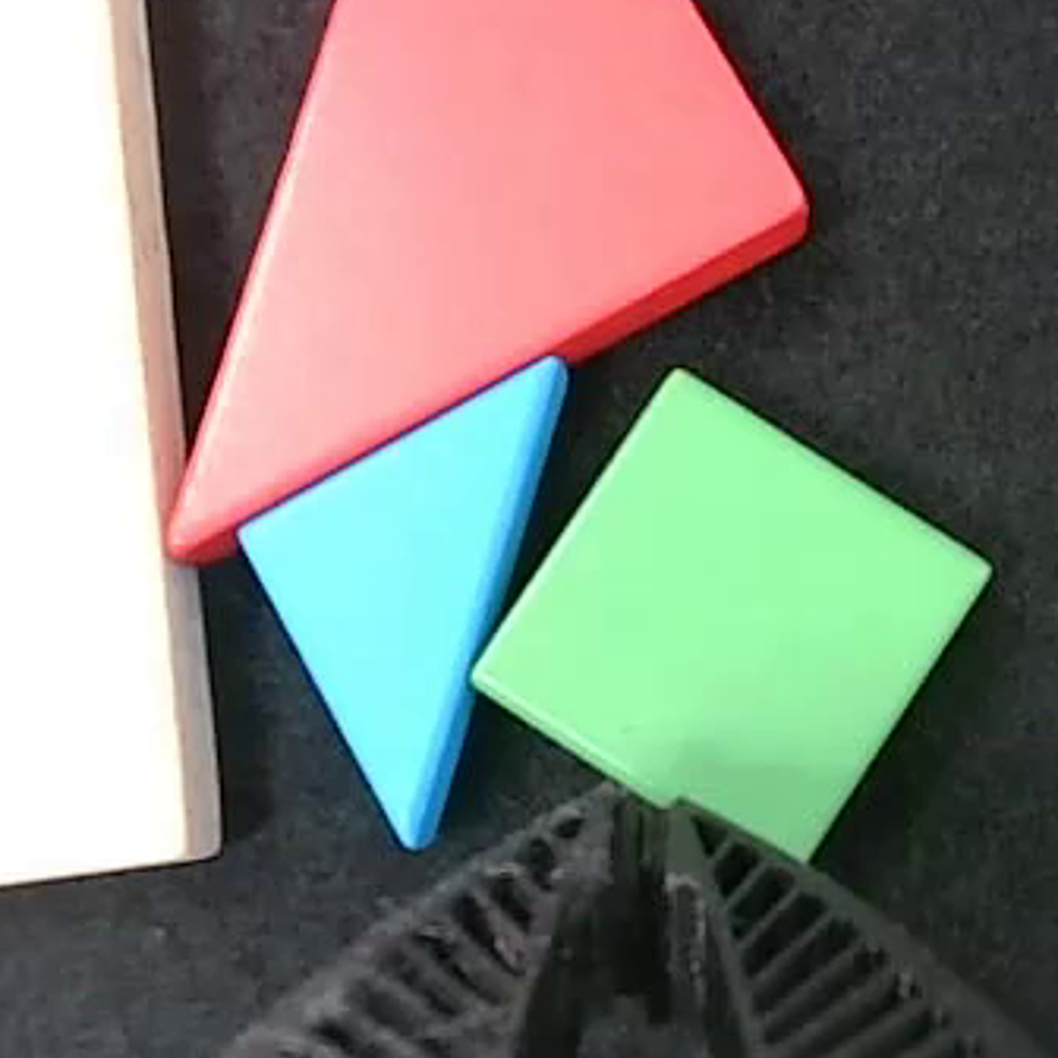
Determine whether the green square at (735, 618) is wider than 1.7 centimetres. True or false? True.
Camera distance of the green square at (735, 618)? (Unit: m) It's 0.128 metres away.
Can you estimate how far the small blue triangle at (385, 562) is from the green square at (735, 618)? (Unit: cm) Looks like 3.2 centimetres.
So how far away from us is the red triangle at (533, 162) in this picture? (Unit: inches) Depth: 5.2 inches.
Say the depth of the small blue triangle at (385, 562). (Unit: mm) Roughly 130 millimetres from the viewpoint.
